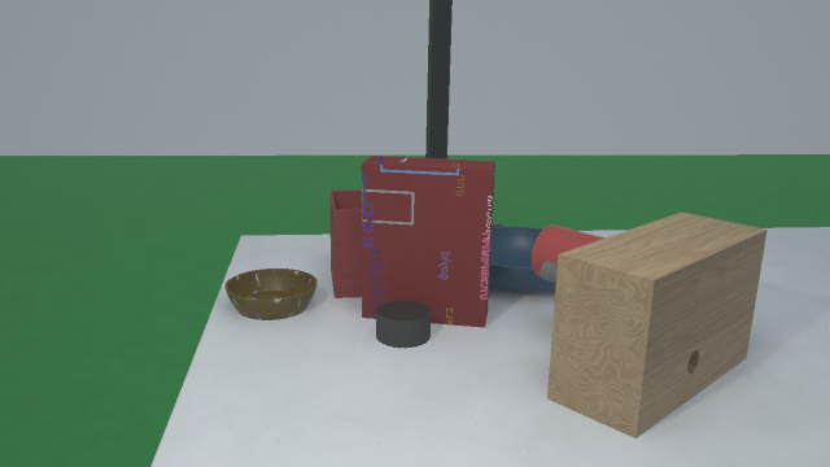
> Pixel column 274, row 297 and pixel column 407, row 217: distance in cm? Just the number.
16.1
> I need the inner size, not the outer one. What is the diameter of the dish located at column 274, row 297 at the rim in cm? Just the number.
7.9
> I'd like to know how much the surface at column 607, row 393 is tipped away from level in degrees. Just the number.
90
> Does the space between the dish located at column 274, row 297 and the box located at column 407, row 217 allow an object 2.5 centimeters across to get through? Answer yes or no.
yes
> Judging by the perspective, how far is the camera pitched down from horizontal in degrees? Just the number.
16
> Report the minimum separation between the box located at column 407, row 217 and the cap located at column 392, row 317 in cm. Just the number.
0.9
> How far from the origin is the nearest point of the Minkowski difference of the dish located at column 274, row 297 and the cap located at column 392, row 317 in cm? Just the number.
7.2
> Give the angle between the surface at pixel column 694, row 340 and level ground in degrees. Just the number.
90
